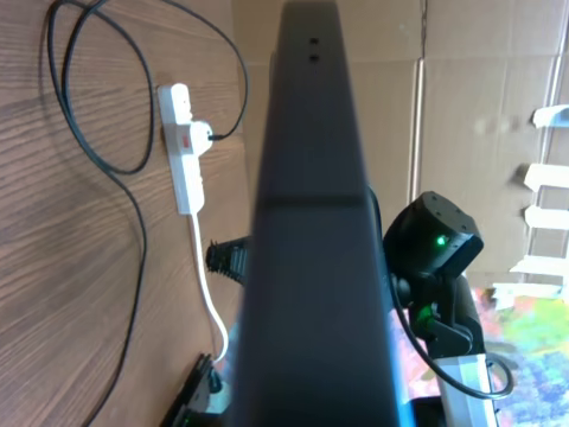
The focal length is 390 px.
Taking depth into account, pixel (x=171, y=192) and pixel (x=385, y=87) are 22 in apart.
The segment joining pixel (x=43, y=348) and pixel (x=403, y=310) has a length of 14 in.
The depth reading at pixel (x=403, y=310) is 15 in.
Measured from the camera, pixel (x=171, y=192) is 25 in away.
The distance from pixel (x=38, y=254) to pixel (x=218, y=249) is 7 in.
